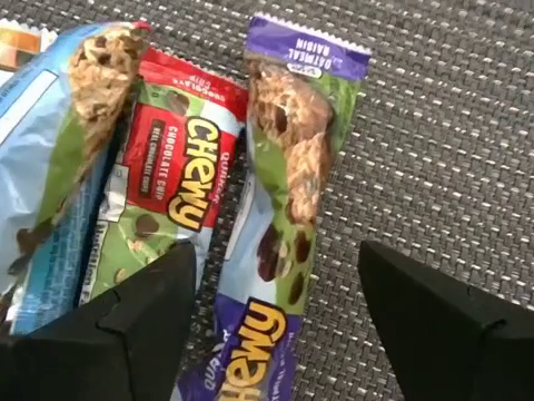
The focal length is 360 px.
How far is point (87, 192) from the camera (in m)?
0.10
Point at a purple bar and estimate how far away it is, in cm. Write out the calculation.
Position in the image: (299, 46)
Opposite edges: (248, 32), (366, 65)
Span in the image = sqrt((366 - 248)^2 + (65 - 32)^2) = 123 px
Real span ≈ 4.2 cm
Distance from the camera = focal length * real span / span in the image = 360 * 4.2 / 123 = 12.3 cm
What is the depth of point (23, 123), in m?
0.09
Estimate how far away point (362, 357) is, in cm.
11.6
